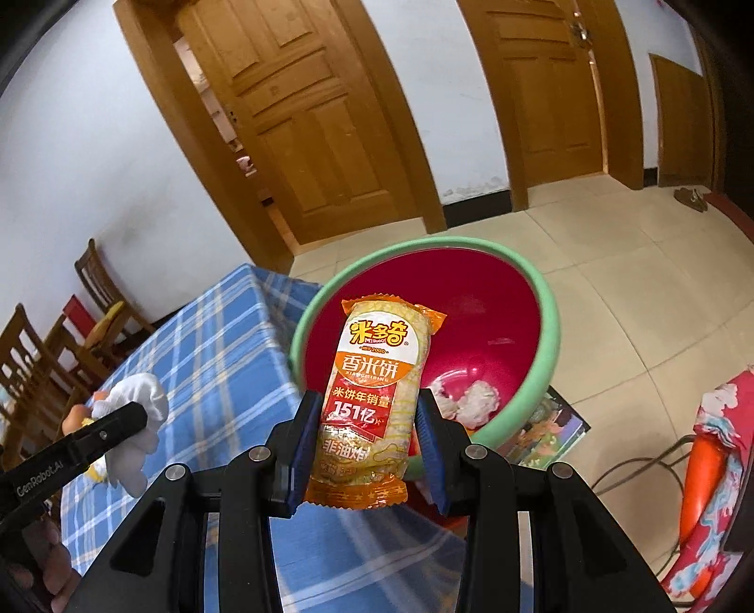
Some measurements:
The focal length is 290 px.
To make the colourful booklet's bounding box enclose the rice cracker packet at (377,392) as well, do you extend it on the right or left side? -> left
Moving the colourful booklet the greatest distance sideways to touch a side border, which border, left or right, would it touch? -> left
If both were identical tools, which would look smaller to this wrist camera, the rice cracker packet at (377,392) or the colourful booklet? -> the colourful booklet
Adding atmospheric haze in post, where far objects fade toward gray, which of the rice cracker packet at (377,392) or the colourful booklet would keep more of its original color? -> the rice cracker packet
